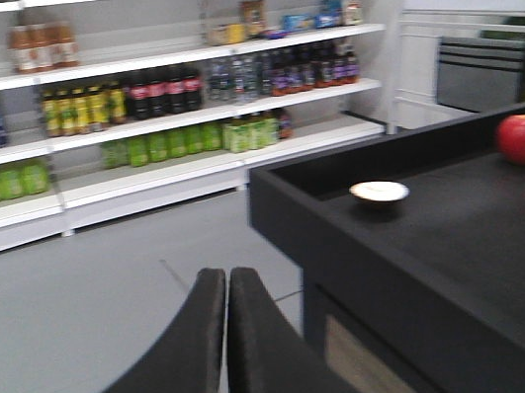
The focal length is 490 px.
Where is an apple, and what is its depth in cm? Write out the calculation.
Position in the image: (521, 138)
Edges: (520, 115), (520, 164)
Span in pixels = 164 - 115 = 49 px
Real span: about 8.5 cm
Depth = focal length * real span / span in pixels = 490 * 8.5 / 49 = 85.0 cm
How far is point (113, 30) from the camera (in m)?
2.487
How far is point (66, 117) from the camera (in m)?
2.295
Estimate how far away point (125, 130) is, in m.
2.367
